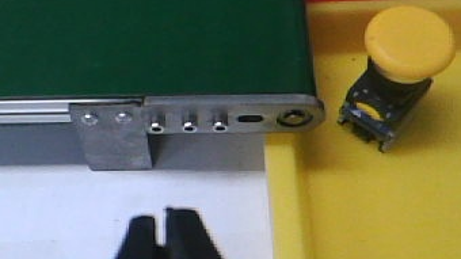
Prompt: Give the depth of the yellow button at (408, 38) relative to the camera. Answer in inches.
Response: approx. 11.6in

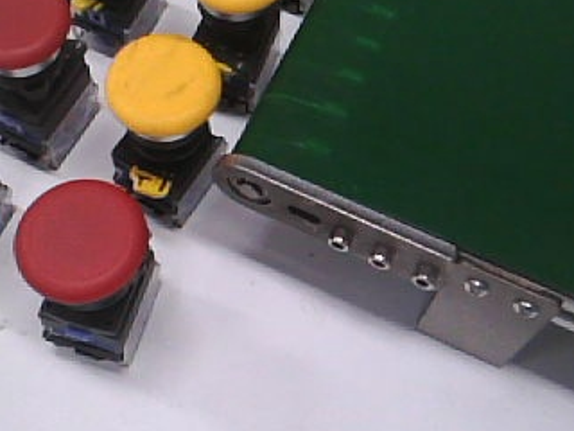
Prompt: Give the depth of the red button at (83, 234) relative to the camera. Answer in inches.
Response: approx. 10.1in

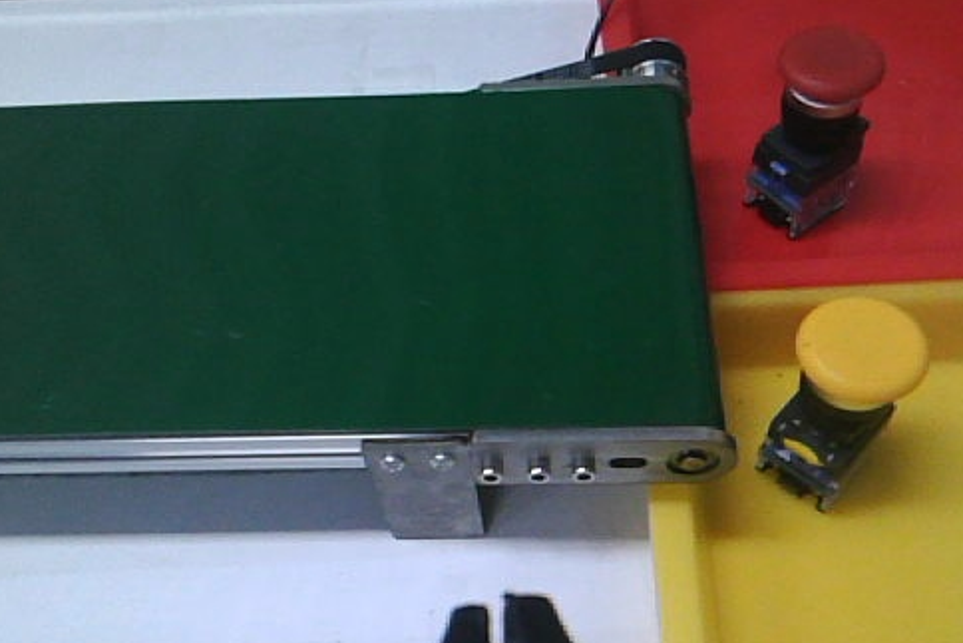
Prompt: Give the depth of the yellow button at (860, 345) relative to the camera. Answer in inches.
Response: approx. 11.6in

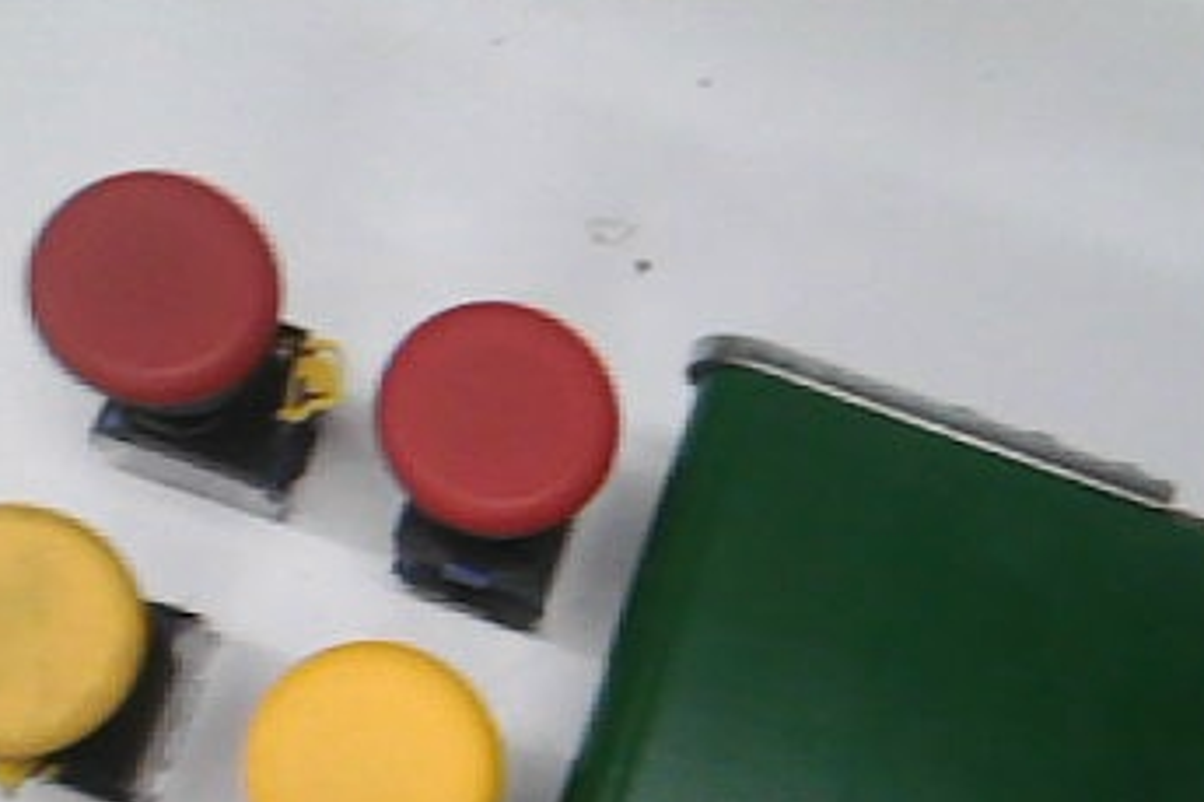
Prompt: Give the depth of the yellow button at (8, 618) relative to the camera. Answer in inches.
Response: approx. 9.9in

